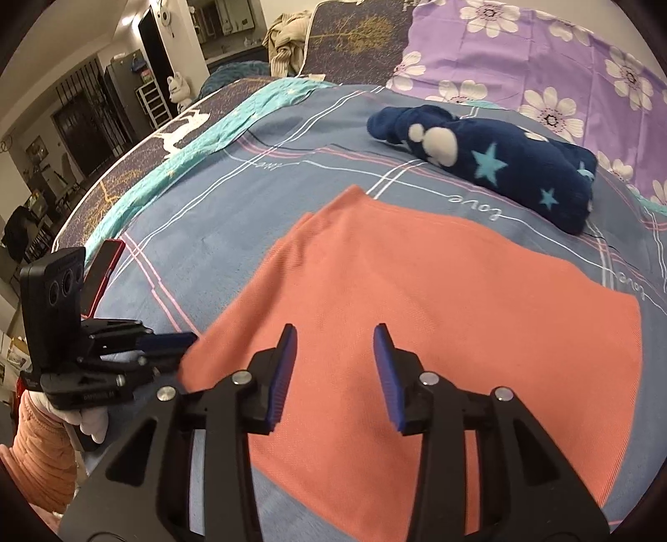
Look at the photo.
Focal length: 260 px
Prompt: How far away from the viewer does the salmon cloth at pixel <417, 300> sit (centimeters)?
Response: 19.7 centimeters, roughly.

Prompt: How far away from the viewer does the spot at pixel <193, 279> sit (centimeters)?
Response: 26.5 centimeters, roughly.

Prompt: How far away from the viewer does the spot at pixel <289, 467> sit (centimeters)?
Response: 13.1 centimeters, roughly.

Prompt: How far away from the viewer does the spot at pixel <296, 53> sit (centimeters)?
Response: 95.6 centimeters, roughly.

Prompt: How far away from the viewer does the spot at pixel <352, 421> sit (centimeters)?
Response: 14.7 centimeters, roughly.

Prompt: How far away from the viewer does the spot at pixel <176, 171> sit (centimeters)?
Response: 46.4 centimeters, roughly.

